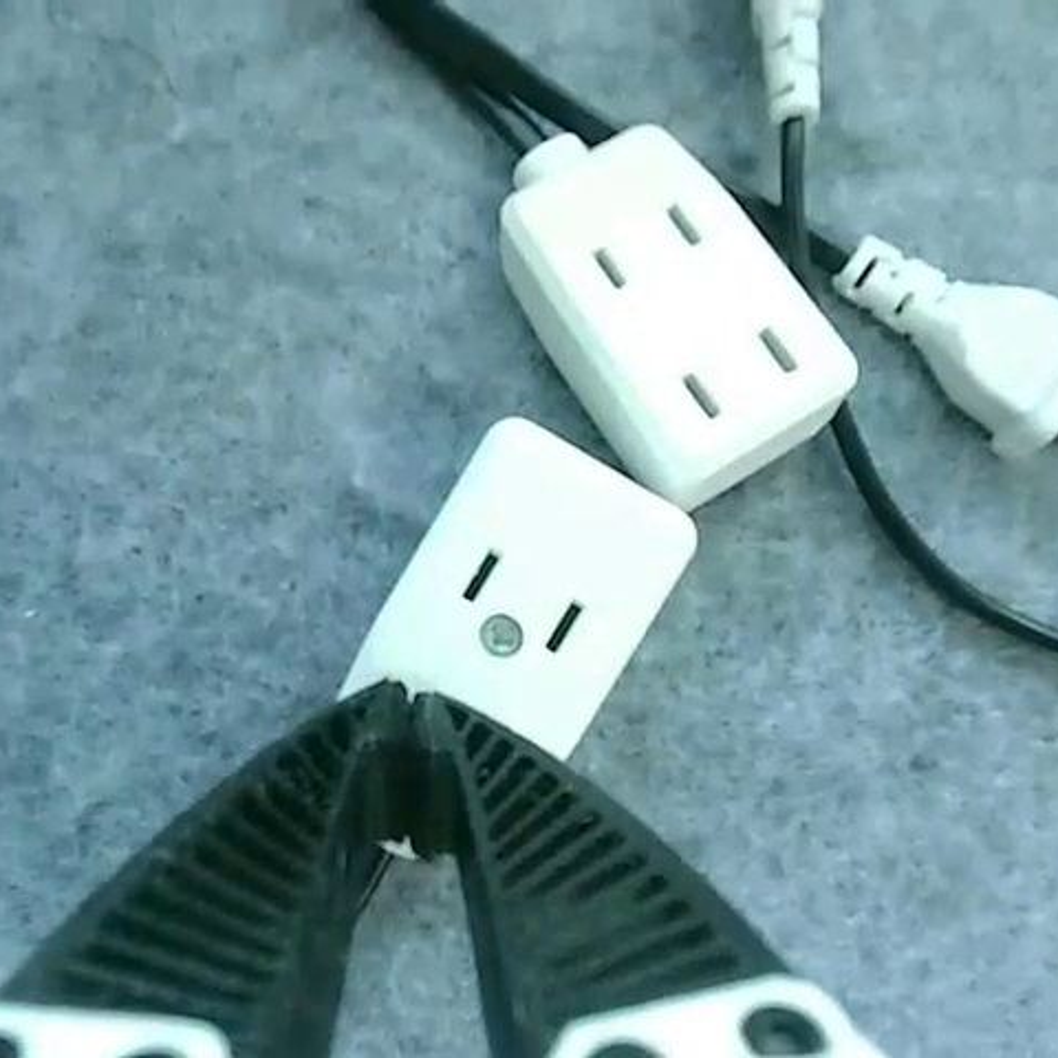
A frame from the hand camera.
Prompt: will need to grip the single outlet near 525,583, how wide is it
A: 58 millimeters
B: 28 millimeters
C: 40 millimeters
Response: B

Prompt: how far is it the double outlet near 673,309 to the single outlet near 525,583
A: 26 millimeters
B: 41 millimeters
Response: B

